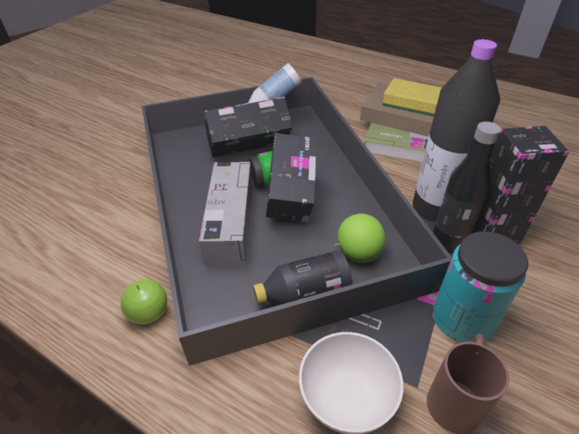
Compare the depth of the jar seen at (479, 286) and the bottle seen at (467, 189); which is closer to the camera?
The closer one is the jar.

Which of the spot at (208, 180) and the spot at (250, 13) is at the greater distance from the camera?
Probably the spot at (250, 13).

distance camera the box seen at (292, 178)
Its depth is about 73.5 cm.

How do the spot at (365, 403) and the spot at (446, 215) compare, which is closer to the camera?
That's the spot at (365, 403).

